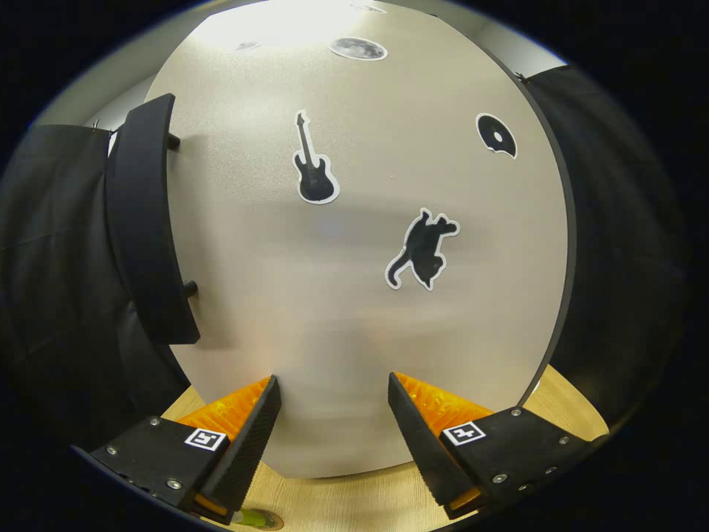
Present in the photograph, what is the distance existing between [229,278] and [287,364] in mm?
75

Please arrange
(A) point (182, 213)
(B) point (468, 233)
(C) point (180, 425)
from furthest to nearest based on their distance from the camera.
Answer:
(B) point (468, 233) > (A) point (182, 213) > (C) point (180, 425)

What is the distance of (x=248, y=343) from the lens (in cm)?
13.3

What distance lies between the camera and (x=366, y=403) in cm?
16.1

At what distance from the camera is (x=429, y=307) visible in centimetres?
15.0

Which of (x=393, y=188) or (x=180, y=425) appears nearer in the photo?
(x=180, y=425)

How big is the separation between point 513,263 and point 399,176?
0.395 ft

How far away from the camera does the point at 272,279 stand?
0.416 feet

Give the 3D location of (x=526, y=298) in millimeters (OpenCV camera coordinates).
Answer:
(157, 31, 171)

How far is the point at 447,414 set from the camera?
0.085 m

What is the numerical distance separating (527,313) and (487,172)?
0.147m

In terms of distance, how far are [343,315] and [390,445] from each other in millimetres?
203

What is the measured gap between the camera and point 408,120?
4.73 inches

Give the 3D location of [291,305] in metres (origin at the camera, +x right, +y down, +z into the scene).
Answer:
(-0.037, 0.026, 0.132)

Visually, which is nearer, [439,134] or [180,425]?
[180,425]

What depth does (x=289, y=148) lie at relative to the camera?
0.366 ft

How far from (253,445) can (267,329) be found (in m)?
0.080

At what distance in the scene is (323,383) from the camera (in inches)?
5.87

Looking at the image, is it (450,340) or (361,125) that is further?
(450,340)

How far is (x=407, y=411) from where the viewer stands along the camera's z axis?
100mm

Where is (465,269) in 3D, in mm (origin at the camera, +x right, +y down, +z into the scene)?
(77, 2, 150)

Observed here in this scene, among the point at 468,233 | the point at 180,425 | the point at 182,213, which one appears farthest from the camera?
the point at 468,233

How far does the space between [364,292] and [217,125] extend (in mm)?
146
